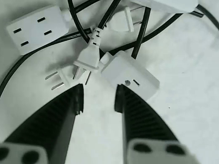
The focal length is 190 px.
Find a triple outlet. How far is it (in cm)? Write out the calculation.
Location: (37, 28)
Endpoints: (13, 41), (63, 15)
Apparent span = √((63 − 13)² + (41 − 15)²) = 56 px
Real span ≈ 4.8 cm
Distance = focal length × real span ÷ apparent span = 190 × 4.8 ÷ 56 = 16.3 cm
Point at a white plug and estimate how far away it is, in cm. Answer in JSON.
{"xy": [87, 58], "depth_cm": 17.4}
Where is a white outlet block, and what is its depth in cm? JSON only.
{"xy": [129, 72], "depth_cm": 16.4}
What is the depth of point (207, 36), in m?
0.194
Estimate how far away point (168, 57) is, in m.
0.198
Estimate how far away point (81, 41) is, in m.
0.190
